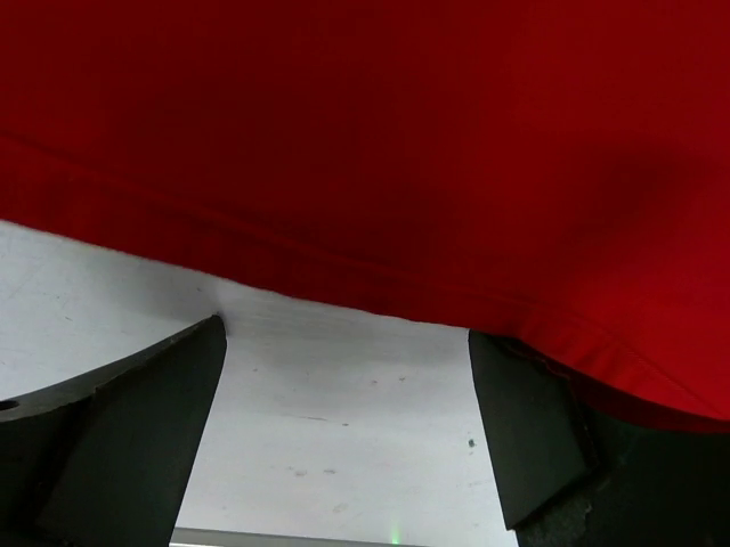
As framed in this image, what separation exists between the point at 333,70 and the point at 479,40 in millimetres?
28

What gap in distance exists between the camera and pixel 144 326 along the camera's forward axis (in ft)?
0.478

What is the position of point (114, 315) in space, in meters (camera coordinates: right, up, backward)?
(-0.080, -0.011, -0.142)

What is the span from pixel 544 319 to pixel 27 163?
136 millimetres

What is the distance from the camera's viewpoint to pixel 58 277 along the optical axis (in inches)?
5.12

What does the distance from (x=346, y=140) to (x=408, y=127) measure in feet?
0.046

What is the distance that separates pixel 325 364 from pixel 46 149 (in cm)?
10.4

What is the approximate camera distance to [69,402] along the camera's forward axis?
76 mm

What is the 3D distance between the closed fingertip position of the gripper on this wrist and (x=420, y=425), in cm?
7.1

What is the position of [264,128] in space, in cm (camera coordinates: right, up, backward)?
(-2.2, 3.3, -9.6)

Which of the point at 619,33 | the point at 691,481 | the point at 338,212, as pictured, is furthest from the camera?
the point at 338,212

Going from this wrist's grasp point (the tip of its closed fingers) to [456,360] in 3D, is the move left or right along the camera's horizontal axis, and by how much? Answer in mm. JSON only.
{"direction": "right", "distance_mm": 39}

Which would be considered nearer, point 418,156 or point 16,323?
point 418,156

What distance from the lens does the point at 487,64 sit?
0.085m

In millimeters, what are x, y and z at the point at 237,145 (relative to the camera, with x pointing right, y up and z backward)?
(-28, 30, -99)

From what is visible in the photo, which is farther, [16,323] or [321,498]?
[321,498]

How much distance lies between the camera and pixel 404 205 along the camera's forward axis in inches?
4.27

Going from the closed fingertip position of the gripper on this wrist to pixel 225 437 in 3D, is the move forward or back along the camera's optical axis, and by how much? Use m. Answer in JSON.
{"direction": "forward", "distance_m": 0.048}

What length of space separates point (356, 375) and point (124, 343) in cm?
8.2

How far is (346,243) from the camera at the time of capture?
0.116 metres

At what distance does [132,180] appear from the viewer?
10.5cm

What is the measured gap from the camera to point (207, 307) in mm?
140

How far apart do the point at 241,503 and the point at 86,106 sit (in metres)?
0.228

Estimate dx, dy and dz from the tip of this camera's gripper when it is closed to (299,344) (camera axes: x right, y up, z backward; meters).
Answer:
(-0.016, -0.006, -0.004)

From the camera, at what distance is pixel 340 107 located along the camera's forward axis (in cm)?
9.4

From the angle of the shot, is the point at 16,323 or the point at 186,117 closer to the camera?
the point at 186,117

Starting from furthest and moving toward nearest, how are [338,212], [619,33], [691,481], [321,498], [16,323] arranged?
1. [321,498]
2. [16,323]
3. [338,212]
4. [619,33]
5. [691,481]
